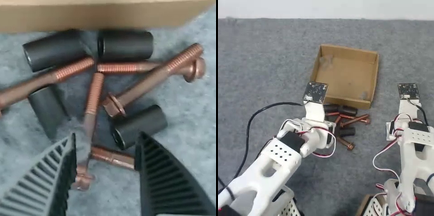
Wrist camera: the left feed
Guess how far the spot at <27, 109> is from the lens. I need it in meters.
0.178
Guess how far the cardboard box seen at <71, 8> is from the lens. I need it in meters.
0.152
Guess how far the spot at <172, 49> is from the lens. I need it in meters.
0.196
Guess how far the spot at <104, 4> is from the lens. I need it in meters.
0.151
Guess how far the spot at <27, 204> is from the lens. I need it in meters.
0.089
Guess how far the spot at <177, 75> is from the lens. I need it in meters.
0.193
